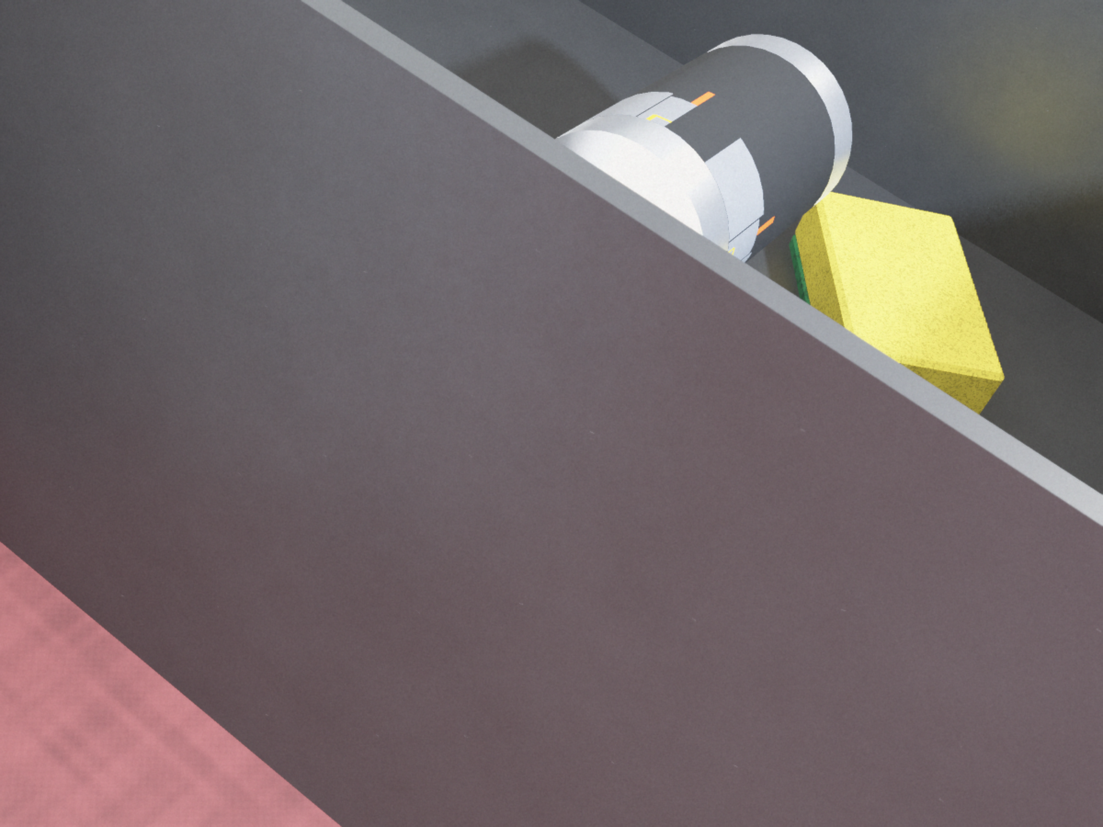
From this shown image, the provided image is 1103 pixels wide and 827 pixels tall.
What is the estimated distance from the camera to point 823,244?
0.56 m

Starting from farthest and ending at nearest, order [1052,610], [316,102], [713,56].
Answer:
[713,56], [316,102], [1052,610]

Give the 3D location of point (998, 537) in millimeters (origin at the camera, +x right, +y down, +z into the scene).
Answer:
(65, 18, 211)

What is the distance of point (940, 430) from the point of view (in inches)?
8.17

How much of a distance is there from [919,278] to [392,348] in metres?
0.33

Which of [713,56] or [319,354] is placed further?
[713,56]

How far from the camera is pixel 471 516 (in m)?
0.28

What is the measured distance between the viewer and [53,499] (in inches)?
14.86

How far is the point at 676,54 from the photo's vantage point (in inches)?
26.41

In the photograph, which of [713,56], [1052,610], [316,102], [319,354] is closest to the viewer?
[1052,610]

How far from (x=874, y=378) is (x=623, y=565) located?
0.07 metres

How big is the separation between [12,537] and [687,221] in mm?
210

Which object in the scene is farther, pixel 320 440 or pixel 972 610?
pixel 320 440

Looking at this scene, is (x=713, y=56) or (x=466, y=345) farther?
(x=713, y=56)

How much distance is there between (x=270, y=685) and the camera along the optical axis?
1.185 ft

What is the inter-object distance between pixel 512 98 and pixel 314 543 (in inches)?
13.55

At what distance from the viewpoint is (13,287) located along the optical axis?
33.5cm

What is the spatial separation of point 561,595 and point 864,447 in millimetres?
81

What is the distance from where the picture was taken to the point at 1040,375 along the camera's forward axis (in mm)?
582

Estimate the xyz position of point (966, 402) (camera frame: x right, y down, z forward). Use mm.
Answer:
(153, -4, 534)

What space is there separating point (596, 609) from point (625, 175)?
176 millimetres

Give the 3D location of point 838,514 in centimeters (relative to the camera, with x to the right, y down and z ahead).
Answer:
(4.5, 1.6, 22.6)

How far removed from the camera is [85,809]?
0.36 meters
